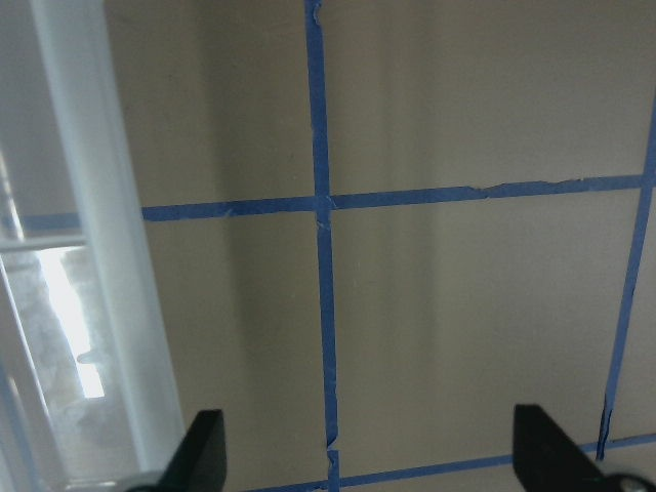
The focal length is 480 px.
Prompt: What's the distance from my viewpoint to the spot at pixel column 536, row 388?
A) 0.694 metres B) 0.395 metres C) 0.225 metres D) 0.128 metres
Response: B

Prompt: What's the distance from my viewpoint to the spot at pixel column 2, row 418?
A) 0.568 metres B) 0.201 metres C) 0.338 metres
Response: C

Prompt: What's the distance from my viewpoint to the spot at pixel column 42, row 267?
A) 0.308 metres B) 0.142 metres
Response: A

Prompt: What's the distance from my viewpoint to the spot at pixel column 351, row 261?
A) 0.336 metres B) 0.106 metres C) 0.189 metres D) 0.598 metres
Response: A

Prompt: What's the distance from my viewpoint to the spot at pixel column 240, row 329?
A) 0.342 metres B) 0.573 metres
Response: A

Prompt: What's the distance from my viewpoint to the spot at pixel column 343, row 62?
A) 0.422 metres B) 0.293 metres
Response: B

